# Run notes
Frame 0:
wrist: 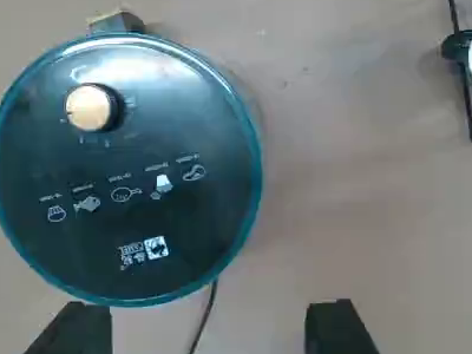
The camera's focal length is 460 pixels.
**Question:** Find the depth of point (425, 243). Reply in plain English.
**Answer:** 607 mm, roughly.

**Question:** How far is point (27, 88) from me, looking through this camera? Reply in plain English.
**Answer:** It's 336 mm away.

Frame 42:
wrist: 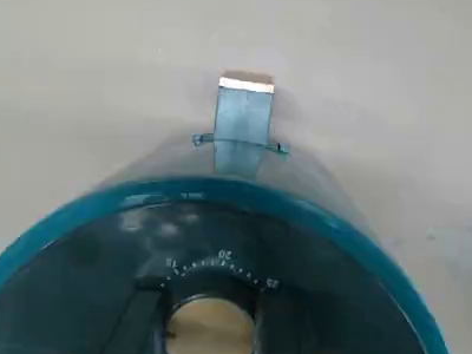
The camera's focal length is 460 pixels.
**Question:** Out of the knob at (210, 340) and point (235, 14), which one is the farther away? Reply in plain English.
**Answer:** That's point (235, 14).

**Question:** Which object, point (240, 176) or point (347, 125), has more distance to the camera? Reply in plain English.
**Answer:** I'd go with point (347, 125).

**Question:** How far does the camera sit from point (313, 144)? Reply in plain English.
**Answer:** It's 425 mm away.

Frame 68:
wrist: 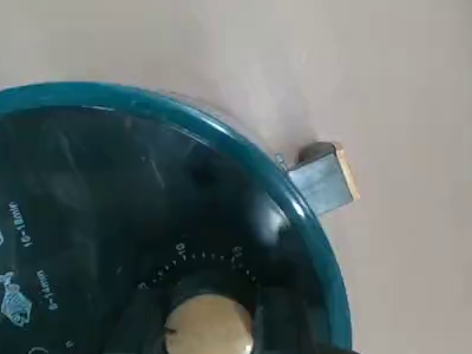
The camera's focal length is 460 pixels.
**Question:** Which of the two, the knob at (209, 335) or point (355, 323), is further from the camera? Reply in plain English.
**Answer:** Point (355, 323) is more distant.

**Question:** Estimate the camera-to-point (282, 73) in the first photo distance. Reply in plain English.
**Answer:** It's 580 mm away.

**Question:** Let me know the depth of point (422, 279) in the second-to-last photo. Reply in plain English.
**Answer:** It's roughly 436 mm from the lens.

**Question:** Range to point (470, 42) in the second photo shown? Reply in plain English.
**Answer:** Its depth is about 404 mm.

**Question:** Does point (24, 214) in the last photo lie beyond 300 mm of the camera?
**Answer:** no

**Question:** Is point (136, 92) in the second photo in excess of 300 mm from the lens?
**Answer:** yes

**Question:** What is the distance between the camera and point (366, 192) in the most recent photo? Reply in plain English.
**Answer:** The depth is 437 mm.

